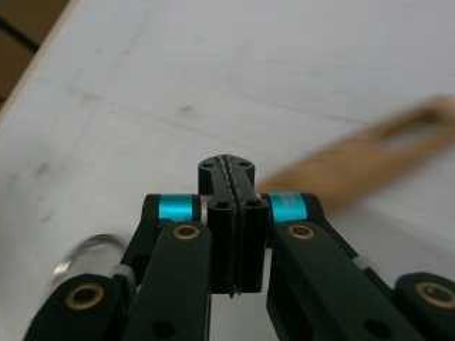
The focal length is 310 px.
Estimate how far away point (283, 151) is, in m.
0.141
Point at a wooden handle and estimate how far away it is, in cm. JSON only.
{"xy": [361, 162], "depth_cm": 11.8}
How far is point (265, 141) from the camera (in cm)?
14.9
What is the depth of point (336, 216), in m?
0.116
